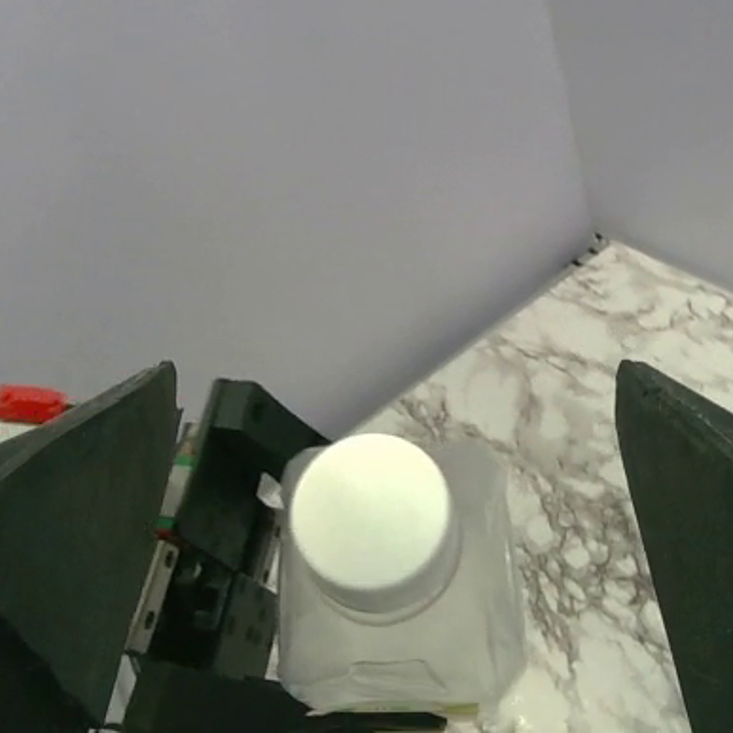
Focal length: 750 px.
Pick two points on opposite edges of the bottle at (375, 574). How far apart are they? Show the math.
Actual size ~ 6.7 cm
Endpoints: (281, 574), (516, 574)
Size in the image = 516 - 281 = 235 px
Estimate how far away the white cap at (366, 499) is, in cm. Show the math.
Actual size ~ 4.3 cm
Endpoints: (352, 436), (392, 610)
Size in the image = sqrt((392 - 352)**2 + (610 - 436)**2) = 179 px
Depth = focal length * actual size / size in the image = 750 * 4.3 / 179 = 18.0 cm
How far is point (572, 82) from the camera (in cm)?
88.1
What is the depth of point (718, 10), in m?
0.662
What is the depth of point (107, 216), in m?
0.649
